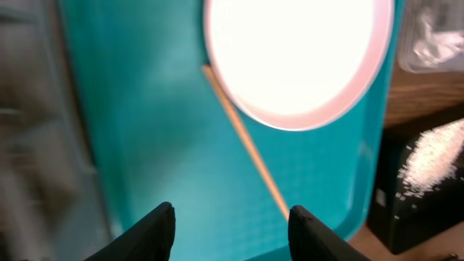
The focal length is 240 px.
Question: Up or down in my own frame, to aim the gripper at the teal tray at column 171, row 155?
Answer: Move the gripper down.

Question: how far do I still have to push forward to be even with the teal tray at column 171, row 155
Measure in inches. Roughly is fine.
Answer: 4 inches or so.

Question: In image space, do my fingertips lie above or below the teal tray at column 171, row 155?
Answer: The fingertips appear below the teal tray at column 171, row 155 in the camera image.

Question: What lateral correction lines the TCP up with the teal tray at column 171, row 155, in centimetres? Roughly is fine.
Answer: Best guess: 6 centimetres to the left.

